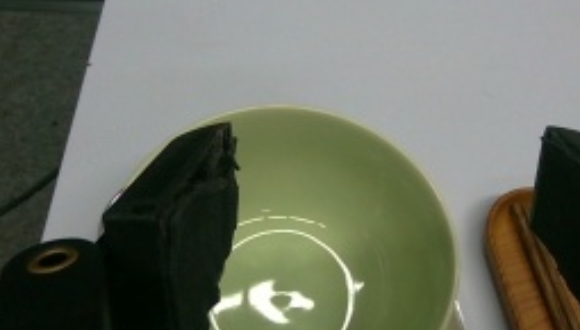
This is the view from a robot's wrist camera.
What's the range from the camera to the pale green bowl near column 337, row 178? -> 0.222 m.
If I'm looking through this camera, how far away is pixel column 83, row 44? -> 1.188 m.
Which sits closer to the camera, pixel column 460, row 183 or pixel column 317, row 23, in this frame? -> Pixel column 460, row 183.
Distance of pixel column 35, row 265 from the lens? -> 0.070 m.
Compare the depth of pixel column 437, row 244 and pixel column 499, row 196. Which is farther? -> Pixel column 499, row 196.
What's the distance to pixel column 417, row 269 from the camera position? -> 0.192 m.
